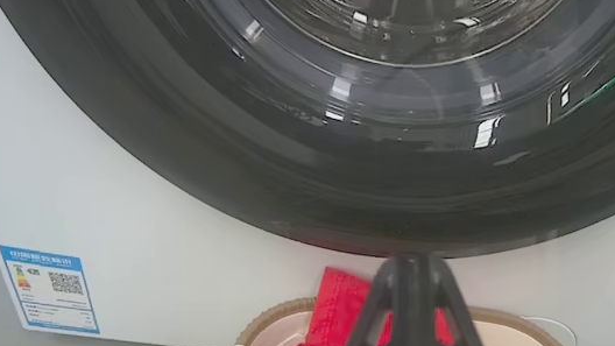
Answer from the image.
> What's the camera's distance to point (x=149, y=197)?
about 48.7 centimetres
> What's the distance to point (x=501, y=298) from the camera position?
about 50.4 centimetres
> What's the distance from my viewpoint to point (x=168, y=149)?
about 40.9 centimetres
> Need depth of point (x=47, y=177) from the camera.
about 49.0 centimetres
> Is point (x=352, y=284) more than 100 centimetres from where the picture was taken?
no
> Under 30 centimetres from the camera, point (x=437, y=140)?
no
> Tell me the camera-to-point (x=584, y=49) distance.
about 36.4 centimetres
